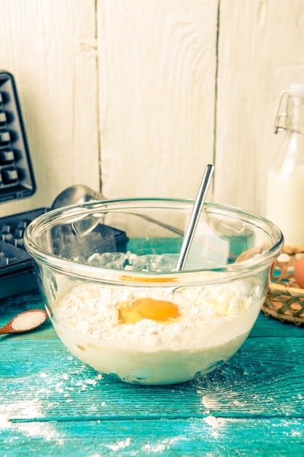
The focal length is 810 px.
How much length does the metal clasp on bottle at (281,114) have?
About 0.053 m.
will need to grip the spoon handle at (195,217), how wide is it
It measures about 0.008 m.
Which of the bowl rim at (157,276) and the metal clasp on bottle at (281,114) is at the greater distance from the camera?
That would be the metal clasp on bottle.
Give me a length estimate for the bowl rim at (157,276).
It's about 0.207 m long.
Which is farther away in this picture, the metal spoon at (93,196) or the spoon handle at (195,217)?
The metal spoon is deeper.
